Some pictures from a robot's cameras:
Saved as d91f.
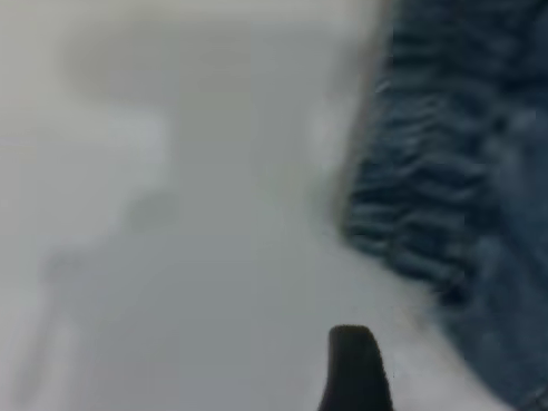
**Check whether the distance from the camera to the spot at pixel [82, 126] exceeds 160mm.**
yes

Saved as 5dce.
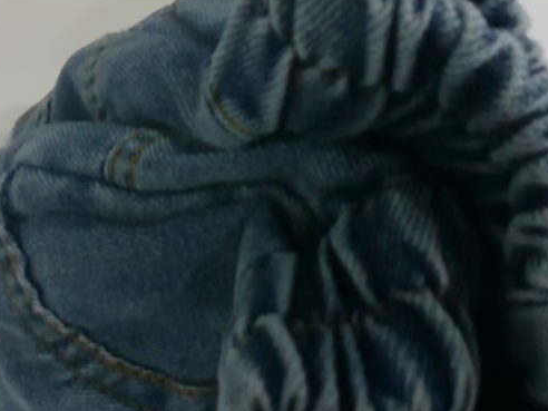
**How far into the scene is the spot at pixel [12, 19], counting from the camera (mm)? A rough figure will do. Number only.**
355

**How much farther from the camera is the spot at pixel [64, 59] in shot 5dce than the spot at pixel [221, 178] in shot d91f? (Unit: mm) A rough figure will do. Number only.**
110

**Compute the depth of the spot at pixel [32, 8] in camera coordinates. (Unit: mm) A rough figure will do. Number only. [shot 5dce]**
361

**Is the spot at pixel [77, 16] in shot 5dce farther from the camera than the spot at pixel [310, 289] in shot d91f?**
yes

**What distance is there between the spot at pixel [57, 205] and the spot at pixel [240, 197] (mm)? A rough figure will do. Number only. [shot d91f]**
66

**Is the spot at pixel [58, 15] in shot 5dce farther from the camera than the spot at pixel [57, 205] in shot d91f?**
yes

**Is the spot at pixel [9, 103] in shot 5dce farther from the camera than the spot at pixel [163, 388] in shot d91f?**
yes

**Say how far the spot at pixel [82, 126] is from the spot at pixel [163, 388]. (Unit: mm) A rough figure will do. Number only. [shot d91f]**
103

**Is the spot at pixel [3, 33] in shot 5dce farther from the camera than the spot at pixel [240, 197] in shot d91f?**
yes

